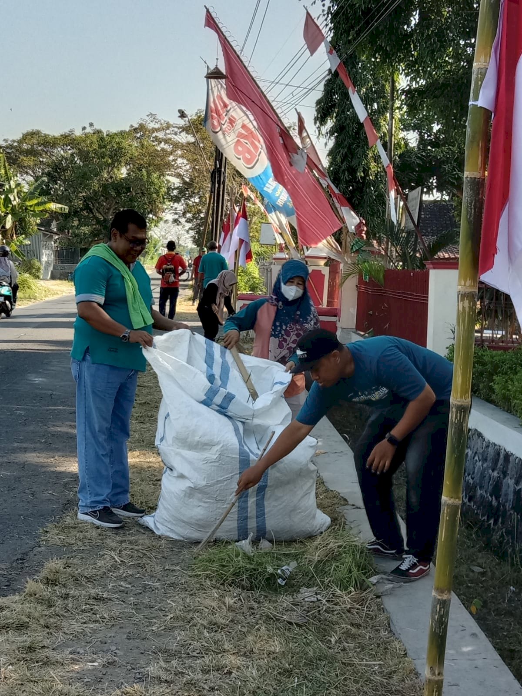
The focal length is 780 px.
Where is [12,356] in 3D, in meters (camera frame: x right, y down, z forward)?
(-3.89, 0.14, 12.24)

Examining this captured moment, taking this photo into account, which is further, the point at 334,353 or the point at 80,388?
the point at 80,388

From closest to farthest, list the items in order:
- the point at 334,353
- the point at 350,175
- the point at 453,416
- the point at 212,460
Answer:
the point at 453,416 → the point at 334,353 → the point at 212,460 → the point at 350,175

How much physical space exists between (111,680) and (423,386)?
1793mm

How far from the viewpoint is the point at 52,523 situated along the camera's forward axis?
15.2ft

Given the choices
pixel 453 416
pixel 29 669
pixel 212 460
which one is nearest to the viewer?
pixel 453 416

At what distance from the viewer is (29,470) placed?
5.82 meters

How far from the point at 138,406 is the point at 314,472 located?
176 inches

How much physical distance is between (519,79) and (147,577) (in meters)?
2.84

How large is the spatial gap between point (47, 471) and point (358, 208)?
19.9m

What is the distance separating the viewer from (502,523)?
15.8 ft

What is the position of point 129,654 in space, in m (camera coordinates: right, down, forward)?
(-0.52, 1.21, 3.07)

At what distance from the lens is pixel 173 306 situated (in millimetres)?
17766

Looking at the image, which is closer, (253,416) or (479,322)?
(253,416)

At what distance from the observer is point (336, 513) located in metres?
4.98

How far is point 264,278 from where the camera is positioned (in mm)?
29562

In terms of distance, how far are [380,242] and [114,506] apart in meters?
10.4

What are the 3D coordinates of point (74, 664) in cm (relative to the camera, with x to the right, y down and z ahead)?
(-71, 120, 296)

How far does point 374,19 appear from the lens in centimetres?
1206

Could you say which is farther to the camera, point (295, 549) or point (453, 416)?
point (295, 549)

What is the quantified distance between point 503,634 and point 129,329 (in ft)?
8.37

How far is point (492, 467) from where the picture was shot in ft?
16.7

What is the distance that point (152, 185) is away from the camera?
47.3 meters
